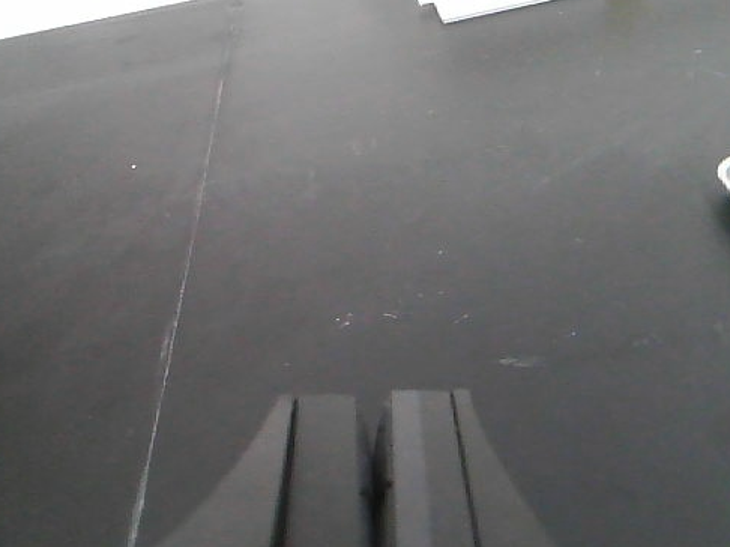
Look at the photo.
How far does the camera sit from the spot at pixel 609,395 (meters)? Approximately 0.274 metres
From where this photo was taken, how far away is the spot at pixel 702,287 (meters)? Approximately 0.307 metres
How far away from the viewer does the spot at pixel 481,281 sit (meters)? Approximately 0.336 metres
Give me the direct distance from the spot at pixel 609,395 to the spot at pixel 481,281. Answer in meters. Approximately 0.083 metres
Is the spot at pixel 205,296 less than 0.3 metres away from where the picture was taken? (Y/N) N
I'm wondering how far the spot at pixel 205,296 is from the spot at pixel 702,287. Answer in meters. Approximately 0.227 metres
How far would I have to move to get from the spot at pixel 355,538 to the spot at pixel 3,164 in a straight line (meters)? Approximately 0.523 metres
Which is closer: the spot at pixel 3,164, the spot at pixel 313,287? The spot at pixel 313,287
